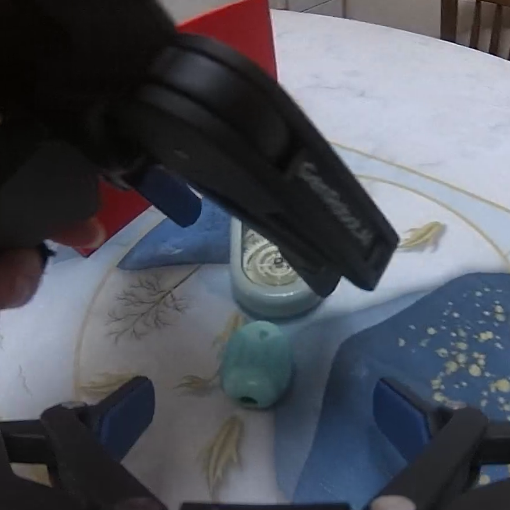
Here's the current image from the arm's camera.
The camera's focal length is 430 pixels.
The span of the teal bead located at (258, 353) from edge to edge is 0.03 m.
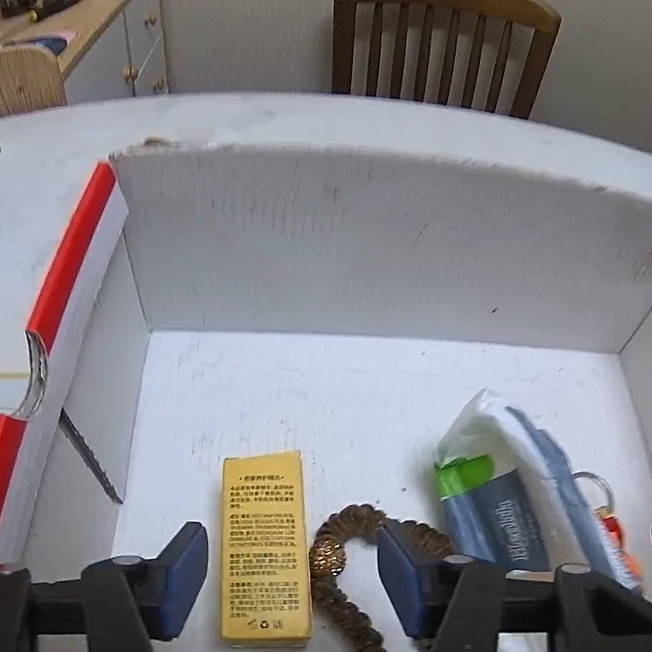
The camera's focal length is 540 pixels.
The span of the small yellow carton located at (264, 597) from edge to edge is 0.03 m.
